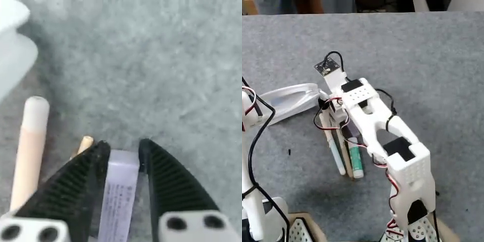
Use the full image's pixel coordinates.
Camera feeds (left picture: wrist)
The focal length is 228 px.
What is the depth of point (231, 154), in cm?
12.5
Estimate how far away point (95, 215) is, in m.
0.138
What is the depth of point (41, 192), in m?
0.090
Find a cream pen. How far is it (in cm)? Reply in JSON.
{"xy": [32, 146], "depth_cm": 11.8}
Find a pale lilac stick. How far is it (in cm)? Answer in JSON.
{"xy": [118, 197], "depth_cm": 12.0}
